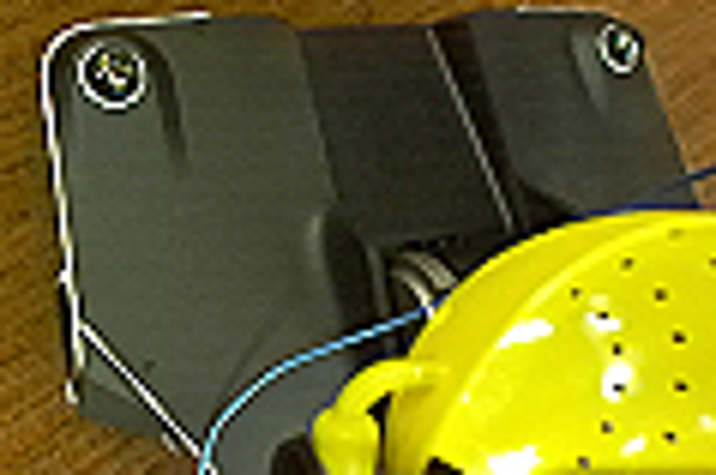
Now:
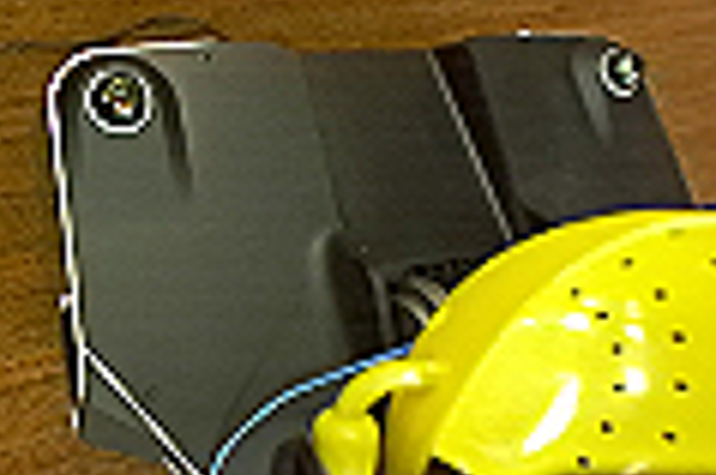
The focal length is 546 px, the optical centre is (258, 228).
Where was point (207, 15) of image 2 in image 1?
out of view
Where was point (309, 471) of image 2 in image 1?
on the gripper
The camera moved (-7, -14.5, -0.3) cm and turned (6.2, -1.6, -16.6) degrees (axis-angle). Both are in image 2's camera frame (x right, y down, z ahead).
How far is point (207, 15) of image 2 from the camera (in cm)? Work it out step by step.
In image 1: out of view, so can't triangulate
Depth ≈ 79.7 cm
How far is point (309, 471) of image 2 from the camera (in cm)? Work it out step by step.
In image 1: it moves with the camera, so can't triangulate
Depth ≈ 11.6 cm
